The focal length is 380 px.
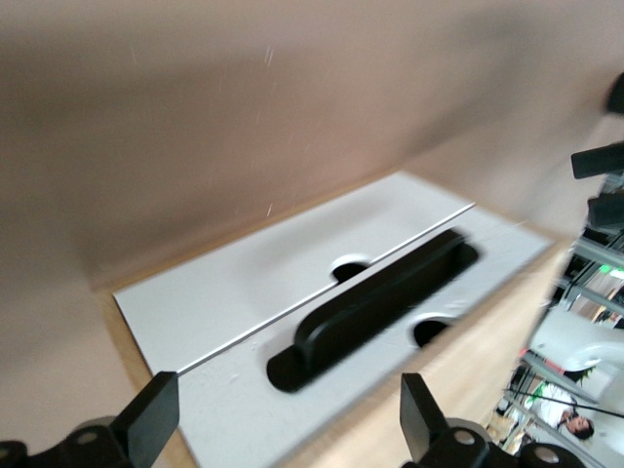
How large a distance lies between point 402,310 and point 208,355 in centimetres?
13.9

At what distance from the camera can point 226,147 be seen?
1.005 ft

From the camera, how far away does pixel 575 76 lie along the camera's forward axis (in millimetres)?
688

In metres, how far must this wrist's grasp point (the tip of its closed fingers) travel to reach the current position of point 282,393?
0.068

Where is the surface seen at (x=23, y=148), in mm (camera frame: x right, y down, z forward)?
(-173, -53, 222)

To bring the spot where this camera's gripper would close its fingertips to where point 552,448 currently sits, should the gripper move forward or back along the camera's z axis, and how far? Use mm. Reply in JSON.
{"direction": "back", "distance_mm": 70}

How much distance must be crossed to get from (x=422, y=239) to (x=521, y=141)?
0.468 m

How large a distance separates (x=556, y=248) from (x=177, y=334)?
1.059ft

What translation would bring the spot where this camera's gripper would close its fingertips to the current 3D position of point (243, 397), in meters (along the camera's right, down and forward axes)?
(-0.032, 0.032, 0.059)

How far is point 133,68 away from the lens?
238 mm

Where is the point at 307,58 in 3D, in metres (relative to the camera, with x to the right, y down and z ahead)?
(-0.006, -0.150, 0.314)

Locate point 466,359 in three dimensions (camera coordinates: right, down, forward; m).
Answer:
(0.116, 0.093, 0.287)

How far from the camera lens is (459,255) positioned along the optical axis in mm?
318

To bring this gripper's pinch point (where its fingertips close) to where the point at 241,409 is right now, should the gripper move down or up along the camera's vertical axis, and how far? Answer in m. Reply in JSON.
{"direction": "down", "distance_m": 0.037}

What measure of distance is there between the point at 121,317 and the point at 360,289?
0.597 ft

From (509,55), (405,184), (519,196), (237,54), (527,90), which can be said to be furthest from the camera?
(519,196)

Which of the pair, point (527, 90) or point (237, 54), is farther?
point (527, 90)

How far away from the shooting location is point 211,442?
202 mm

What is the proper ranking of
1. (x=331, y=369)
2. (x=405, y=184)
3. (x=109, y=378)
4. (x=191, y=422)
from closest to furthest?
1. (x=191, y=422)
2. (x=331, y=369)
3. (x=109, y=378)
4. (x=405, y=184)

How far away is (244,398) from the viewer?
223 millimetres

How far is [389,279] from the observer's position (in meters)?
0.265

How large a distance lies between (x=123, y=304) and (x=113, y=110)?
144mm

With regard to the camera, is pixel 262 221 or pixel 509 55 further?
pixel 509 55

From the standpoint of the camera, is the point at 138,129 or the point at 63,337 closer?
the point at 138,129

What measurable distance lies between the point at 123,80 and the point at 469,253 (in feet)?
0.946

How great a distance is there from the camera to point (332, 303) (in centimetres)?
24.7

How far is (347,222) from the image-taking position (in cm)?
36.2
